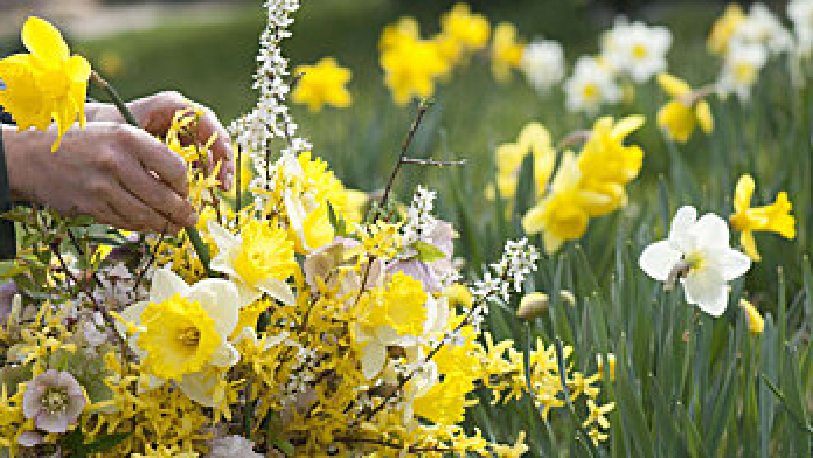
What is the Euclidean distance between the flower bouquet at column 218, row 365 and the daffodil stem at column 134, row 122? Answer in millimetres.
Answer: 188
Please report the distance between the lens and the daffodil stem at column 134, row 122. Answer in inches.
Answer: 61.4
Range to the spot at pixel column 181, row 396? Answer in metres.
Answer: 1.561
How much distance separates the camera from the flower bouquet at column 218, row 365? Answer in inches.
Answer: 59.3
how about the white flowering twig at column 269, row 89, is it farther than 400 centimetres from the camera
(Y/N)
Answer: N
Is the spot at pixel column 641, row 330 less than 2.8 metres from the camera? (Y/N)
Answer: Y
